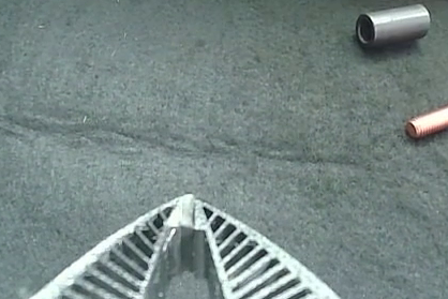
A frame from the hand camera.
<question>Actual length of the sleeve at (392, 27), please. (in cm) Return JSON.</question>
<answer>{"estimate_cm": 3.6}</answer>
<question>Please report the distance between the lens and the sleeve at (392, 27). (in cm) Return JSON.</question>
<answer>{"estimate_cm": 23.5}</answer>
<question>Can you estimate how wide the sleeve at (392, 27) actually is in cm? Return JSON.</question>
<answer>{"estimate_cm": 1.8}</answer>
